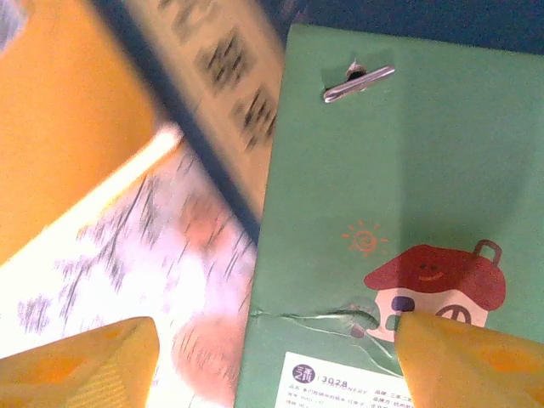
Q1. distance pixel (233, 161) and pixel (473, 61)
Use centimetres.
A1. My estimate is 6.7 centimetres.

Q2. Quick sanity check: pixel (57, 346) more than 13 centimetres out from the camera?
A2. Nope

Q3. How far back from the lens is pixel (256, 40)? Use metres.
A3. I'd say 0.094 metres.

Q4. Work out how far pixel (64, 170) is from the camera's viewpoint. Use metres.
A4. It's roughly 0.108 metres from the lens.

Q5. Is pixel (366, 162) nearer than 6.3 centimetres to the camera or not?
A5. Nope

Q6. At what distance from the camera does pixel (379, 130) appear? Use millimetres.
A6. That's 81 millimetres.

